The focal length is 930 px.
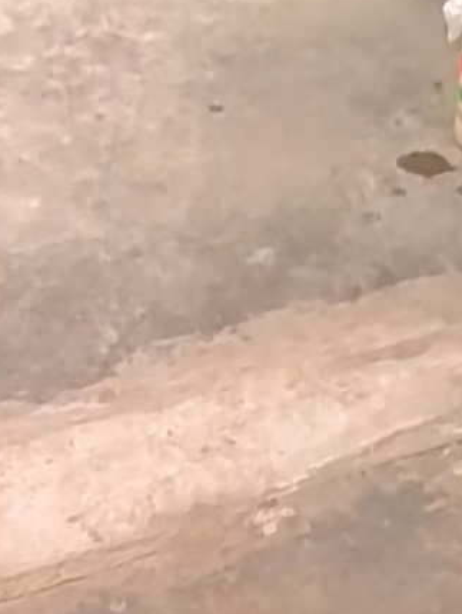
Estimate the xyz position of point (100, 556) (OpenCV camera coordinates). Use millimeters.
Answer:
(-141, 269, 986)

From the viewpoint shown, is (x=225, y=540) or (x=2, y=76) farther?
(x=2, y=76)

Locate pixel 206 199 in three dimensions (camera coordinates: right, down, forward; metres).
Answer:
(-0.040, -0.175, 1.566)

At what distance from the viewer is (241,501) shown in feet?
3.401

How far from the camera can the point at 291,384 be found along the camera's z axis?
47.76 inches

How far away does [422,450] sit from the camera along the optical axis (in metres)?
1.099

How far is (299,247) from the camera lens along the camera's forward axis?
1453 millimetres

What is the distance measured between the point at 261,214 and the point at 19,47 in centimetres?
89.8

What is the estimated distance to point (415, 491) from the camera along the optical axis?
3.438 ft

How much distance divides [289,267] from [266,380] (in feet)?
0.836

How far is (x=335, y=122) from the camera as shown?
1.718 meters

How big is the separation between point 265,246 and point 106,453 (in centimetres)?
48.2

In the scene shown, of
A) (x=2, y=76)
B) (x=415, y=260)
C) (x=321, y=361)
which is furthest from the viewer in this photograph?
(x=2, y=76)

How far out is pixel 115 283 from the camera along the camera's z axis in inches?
54.03

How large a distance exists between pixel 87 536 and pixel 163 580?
0.110 metres

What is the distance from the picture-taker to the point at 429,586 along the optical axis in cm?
94.5

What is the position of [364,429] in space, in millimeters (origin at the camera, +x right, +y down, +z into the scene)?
(163, 149, 1130)

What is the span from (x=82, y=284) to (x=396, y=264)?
1.557 ft

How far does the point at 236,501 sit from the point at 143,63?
1179 millimetres

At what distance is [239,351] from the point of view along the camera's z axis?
1277 mm

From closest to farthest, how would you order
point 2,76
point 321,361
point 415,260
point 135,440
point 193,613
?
point 193,613
point 135,440
point 321,361
point 415,260
point 2,76

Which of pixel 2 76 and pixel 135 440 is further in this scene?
pixel 2 76
